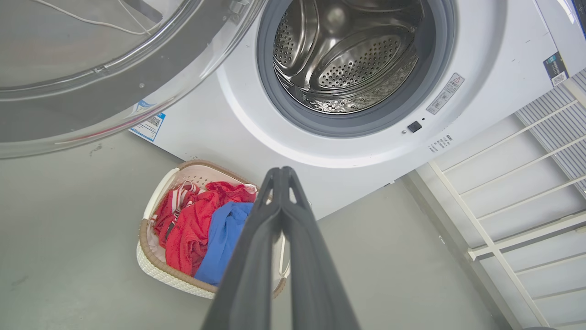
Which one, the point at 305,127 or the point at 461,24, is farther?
the point at 305,127

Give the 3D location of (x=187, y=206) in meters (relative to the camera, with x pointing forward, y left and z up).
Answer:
(0.501, 0.233, -0.104)

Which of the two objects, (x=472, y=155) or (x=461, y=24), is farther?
(x=472, y=155)

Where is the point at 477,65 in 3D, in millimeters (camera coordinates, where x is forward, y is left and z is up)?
(384, -332, 167)

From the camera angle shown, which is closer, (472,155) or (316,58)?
(316,58)

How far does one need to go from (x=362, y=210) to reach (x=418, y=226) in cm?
60.7

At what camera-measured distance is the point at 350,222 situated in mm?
1008

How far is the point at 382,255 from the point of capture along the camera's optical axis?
1028 millimetres

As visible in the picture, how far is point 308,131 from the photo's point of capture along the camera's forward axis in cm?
52.3

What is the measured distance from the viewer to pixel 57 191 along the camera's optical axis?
424 millimetres

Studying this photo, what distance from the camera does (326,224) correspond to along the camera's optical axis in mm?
894

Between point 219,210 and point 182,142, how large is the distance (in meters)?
0.21

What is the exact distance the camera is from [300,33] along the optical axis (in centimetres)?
72.5

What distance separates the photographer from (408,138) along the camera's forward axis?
50.6 cm

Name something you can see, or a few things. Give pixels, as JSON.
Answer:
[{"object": "white rack", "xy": [526, 192]}]

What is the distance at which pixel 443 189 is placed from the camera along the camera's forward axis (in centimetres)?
181.1

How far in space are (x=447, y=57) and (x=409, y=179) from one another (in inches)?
60.25

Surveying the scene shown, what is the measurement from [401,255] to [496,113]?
0.93m
